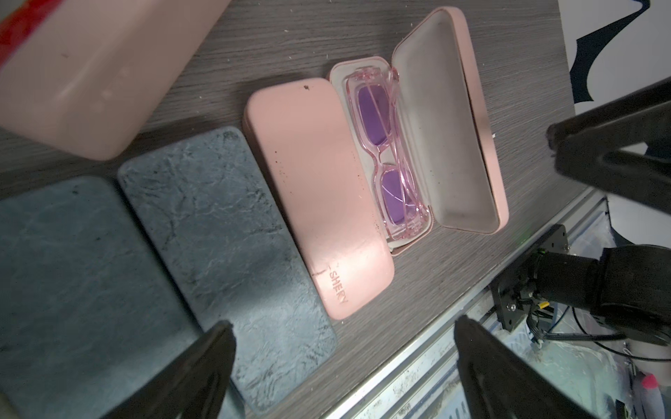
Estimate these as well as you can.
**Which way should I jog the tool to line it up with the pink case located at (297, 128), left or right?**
Left.

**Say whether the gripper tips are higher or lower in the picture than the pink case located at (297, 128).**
Lower.

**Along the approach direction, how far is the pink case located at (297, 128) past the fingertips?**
Approx. 9.8 cm.

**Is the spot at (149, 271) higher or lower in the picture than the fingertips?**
Higher.

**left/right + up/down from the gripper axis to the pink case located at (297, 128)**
Left 2.9 cm / up 5.9 cm.

